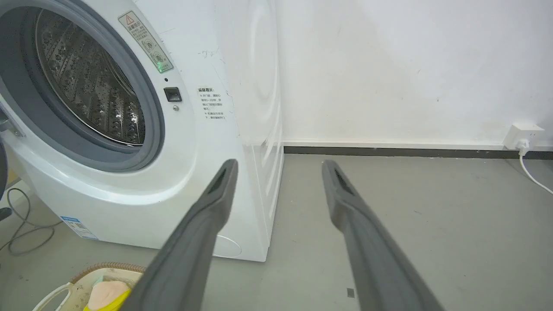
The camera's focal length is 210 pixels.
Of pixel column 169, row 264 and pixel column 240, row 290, pixel column 240, row 290 is lower.
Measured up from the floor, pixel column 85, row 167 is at 324 mm.
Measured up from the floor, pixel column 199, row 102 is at 479 mm.
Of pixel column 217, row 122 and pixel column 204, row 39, pixel column 217, row 122 is lower.
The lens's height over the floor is 593 mm.
